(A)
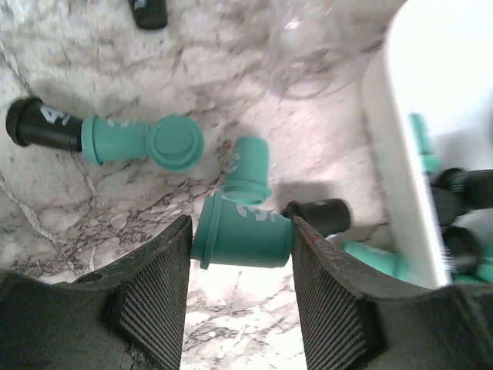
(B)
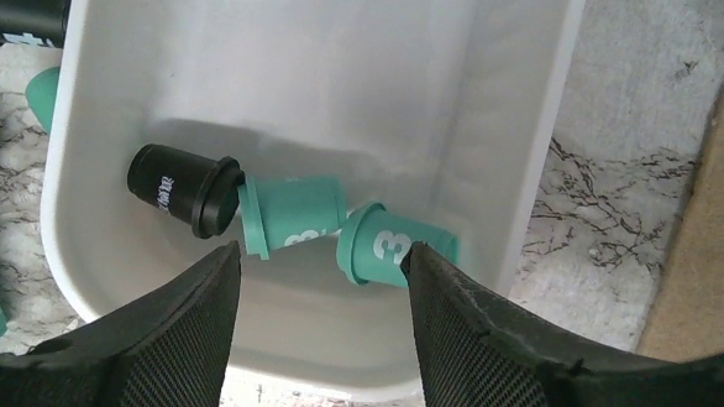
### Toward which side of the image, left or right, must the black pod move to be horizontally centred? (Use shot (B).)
right

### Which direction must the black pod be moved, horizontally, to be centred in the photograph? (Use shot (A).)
right

